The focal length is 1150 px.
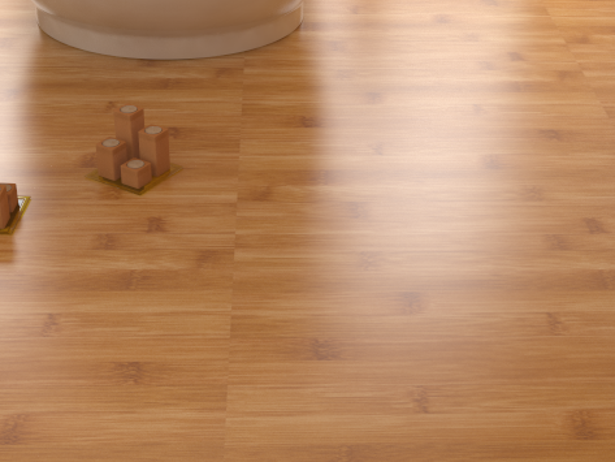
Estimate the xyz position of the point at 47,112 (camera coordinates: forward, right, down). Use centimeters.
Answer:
(257, -58, -26)

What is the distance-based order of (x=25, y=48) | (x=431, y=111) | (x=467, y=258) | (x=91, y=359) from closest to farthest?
(x=91, y=359) → (x=467, y=258) → (x=431, y=111) → (x=25, y=48)

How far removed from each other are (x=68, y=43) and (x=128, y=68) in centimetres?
21

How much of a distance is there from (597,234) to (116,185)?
36.9 inches

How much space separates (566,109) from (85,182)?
1.11 meters

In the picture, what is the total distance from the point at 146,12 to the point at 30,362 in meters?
1.13

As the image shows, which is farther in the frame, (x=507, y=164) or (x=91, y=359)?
(x=507, y=164)

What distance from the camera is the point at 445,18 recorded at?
312cm

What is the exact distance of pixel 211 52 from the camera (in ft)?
9.36

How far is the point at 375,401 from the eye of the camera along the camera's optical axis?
5.70 feet

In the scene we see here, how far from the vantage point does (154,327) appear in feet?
6.20

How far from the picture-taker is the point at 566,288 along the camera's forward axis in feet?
6.59

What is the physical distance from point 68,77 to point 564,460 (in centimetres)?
160

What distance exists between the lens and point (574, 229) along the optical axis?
85.9 inches

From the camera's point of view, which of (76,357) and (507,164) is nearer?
(76,357)

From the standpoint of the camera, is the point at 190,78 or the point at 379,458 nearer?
the point at 379,458

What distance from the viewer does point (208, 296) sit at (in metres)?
1.97

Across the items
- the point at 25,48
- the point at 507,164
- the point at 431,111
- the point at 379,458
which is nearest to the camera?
the point at 379,458

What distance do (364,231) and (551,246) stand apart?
0.35 m

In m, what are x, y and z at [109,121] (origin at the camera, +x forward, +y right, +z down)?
(2.54, -0.43, -0.24)

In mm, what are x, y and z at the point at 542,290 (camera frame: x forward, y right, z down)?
(2001, 410, 104)

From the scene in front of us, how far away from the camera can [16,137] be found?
8.09ft

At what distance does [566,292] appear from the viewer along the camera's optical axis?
6.56ft
